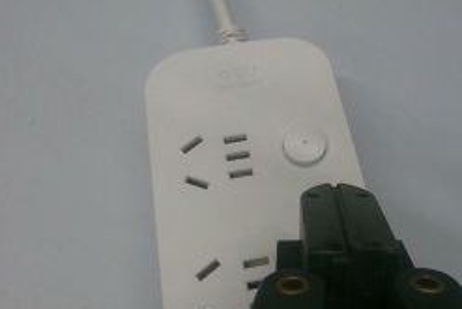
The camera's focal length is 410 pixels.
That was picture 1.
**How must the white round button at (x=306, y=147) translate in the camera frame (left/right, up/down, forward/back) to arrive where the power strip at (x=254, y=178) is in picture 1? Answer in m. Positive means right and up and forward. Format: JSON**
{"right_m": -0.016, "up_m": -0.011, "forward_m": -0.004}

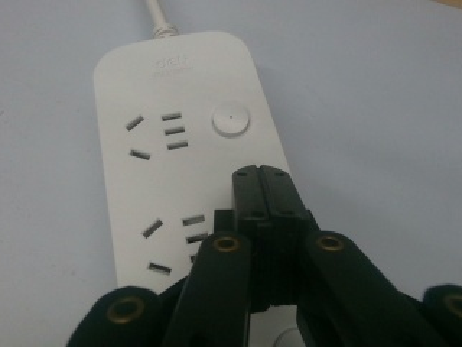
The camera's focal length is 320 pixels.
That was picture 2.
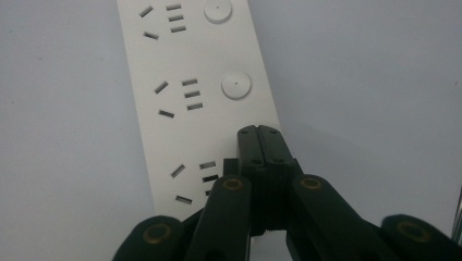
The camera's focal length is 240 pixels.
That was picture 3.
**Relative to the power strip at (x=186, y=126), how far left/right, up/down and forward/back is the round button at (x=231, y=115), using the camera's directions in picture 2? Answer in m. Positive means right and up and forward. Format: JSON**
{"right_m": 0.017, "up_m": 0.005, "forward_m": 0.002}

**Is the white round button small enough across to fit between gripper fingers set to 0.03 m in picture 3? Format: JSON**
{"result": true}

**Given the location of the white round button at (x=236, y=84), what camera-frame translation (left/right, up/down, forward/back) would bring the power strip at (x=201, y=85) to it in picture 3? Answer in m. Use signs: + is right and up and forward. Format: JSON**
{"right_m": 0.018, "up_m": 0.001, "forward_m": 0.000}

